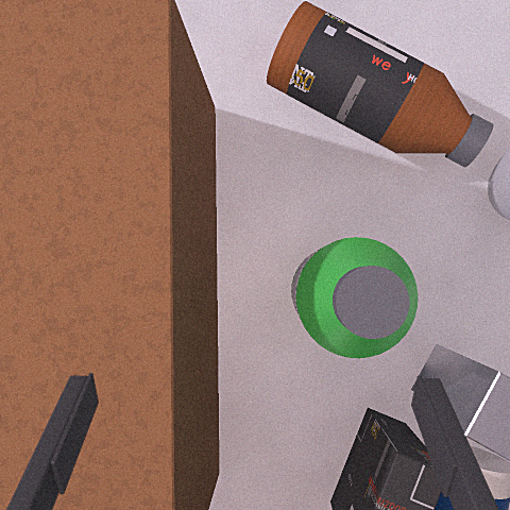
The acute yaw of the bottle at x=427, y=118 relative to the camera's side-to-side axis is 29 degrees.
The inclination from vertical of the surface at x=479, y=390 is 0 degrees.
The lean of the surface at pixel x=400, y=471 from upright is 90 degrees.
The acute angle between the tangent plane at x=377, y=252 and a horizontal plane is 58 degrees.
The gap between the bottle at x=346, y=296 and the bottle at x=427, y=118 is 6.5 centimetres.
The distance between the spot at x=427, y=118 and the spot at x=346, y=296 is 14.1 centimetres.
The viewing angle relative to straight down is 3 degrees.
